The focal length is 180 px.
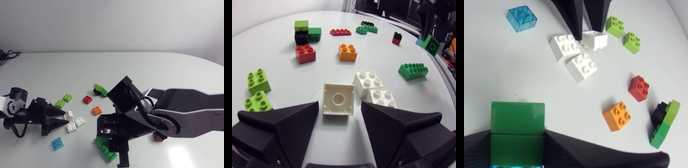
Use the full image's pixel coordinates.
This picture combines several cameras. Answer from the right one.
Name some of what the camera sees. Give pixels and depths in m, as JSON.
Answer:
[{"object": "green brick", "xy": [518, 129], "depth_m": 0.093}]

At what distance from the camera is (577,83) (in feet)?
0.82

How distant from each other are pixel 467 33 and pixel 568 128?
18.3 centimetres

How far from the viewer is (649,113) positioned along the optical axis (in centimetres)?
31.3

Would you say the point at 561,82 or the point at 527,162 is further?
the point at 561,82

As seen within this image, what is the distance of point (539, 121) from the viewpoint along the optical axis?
98 mm

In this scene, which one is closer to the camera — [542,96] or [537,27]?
[542,96]

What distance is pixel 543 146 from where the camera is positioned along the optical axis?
0.10 metres

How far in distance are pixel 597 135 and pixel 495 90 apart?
0.487 feet

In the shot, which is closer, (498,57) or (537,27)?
(498,57)

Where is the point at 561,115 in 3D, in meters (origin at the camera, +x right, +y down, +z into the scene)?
(-0.018, 0.039, 0.219)

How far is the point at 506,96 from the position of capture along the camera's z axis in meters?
0.19

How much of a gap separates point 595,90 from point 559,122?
0.08 metres

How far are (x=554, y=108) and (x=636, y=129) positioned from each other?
0.15 meters

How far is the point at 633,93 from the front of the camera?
0.30 metres

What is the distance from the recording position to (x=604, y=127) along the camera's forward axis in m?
0.25

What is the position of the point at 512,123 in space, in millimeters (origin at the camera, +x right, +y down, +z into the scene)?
(-35, 23, 92)

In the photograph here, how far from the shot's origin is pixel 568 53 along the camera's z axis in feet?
0.77
